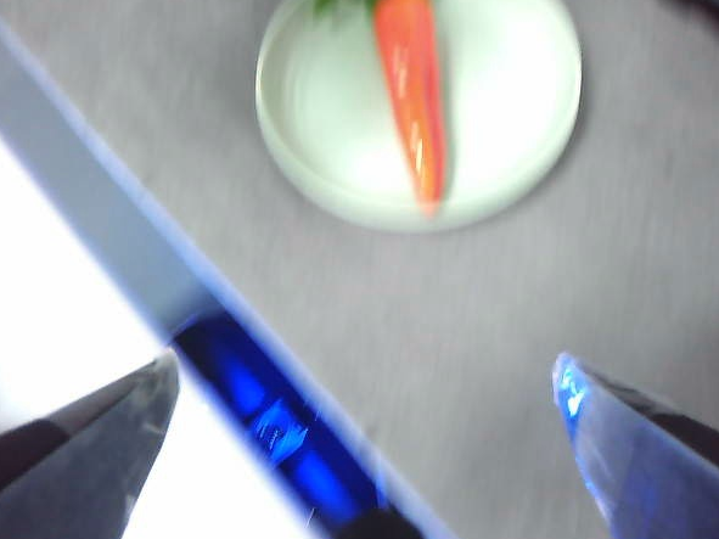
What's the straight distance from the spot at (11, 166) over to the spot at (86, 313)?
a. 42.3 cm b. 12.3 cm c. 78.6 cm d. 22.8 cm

b

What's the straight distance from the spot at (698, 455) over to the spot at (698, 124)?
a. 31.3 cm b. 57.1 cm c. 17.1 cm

a

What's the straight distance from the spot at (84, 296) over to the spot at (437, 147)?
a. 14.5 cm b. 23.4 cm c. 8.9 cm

b

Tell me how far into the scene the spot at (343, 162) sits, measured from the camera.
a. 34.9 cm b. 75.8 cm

a

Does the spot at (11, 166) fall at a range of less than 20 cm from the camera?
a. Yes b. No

b

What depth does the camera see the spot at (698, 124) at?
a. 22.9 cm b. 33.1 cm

b

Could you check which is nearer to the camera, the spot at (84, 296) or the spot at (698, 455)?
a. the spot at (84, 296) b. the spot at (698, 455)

b

